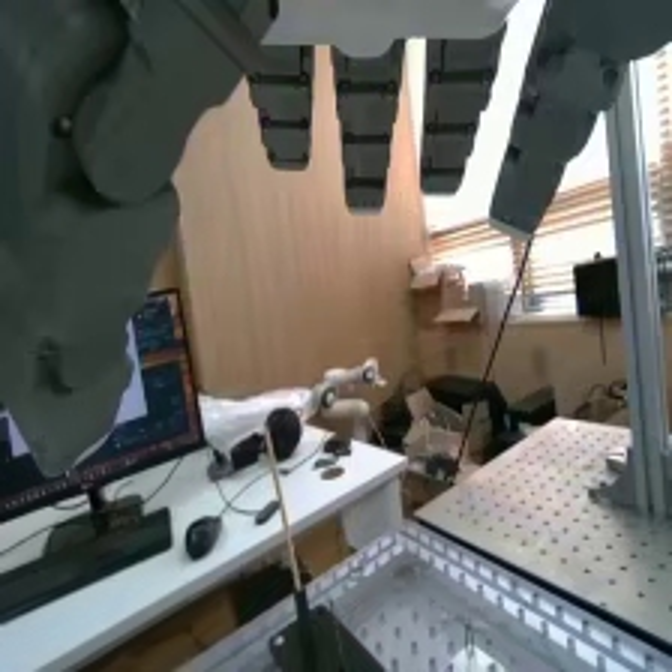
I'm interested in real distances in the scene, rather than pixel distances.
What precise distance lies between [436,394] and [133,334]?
2.115 meters

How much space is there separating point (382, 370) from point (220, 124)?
1.818 m

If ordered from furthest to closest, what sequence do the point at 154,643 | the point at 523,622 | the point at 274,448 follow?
the point at 154,643 > the point at 274,448 > the point at 523,622

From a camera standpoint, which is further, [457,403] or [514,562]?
[457,403]

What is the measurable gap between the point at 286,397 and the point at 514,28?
2.824 metres

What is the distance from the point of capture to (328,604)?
46.9cm

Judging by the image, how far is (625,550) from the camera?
449 millimetres

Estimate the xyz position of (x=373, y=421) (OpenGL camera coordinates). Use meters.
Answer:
(0.266, -0.520, -3.285)

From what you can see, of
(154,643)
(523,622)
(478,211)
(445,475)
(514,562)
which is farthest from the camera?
(478,211)

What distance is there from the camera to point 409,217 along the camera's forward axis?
360.7 centimetres

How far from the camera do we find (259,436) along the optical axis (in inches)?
46.89

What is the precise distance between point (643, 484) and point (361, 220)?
293.5 cm

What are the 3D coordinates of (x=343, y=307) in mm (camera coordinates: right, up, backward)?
(26, 158, -3157)

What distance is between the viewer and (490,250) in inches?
125.37

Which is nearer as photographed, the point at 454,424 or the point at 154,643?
the point at 154,643

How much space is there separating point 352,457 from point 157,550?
0.462 meters

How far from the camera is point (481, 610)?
0.415m

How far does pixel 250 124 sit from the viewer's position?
2.795m

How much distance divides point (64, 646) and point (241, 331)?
2.107 m

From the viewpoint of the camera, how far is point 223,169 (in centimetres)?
266.0

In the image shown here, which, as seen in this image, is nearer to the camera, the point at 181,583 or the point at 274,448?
the point at 181,583

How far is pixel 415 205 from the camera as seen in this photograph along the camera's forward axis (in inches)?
143.79

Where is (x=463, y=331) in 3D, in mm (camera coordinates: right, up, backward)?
(956, 20, -3186)
